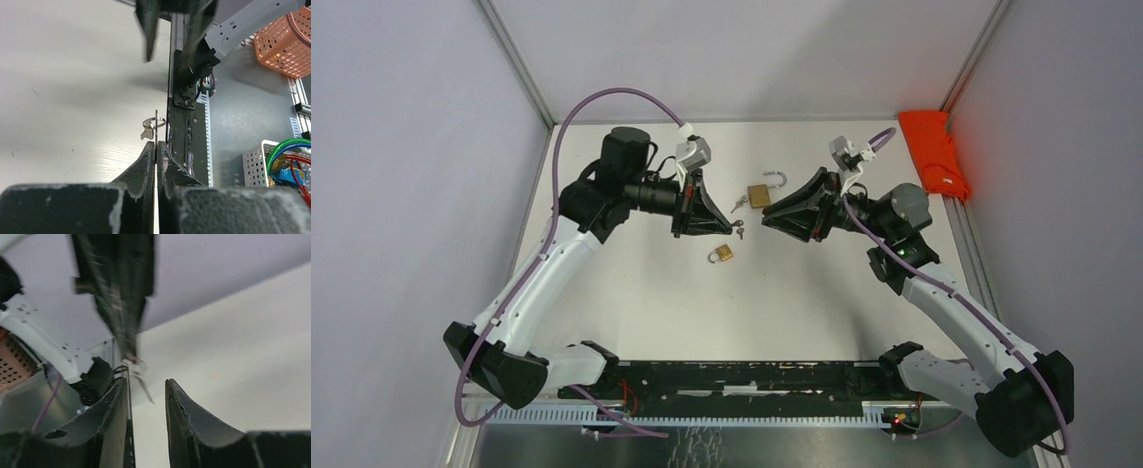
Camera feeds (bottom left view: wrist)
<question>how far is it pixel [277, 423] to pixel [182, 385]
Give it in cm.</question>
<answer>About 22.0 cm.</answer>
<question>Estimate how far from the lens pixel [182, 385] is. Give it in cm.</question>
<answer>About 61.8 cm.</answer>
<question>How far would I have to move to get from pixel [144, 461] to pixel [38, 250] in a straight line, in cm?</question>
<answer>About 59.6 cm.</answer>
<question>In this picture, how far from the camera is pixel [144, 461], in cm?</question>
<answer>About 51.1 cm.</answer>
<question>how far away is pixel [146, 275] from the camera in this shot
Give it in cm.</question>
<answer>About 23.4 cm.</answer>
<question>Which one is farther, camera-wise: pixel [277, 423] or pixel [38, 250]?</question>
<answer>Pixel [38, 250].</answer>
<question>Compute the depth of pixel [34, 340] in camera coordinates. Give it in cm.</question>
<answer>About 47.8 cm.</answer>
